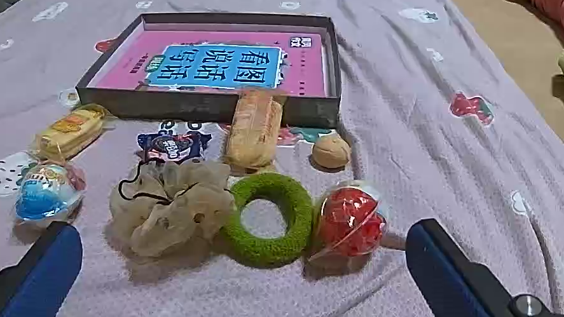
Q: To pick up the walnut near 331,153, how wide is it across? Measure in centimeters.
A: 3.7 cm
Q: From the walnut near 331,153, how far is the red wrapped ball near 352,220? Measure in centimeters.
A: 11.0 cm
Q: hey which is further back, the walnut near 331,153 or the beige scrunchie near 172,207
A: The walnut
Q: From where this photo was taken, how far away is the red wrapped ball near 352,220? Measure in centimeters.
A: 23.4 cm
